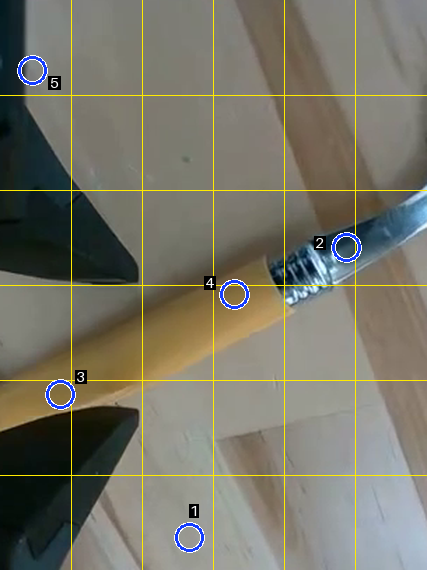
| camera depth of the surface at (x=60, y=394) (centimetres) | 10.3 |
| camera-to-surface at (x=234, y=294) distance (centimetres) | 9.2 |
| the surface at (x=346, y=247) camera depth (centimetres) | 8.8 |
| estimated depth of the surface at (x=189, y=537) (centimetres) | 10.9 |
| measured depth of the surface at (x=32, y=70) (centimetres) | 9.5 |
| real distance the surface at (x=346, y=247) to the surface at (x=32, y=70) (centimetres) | 7.4 |
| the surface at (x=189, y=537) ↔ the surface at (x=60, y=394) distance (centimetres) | 4.8 |
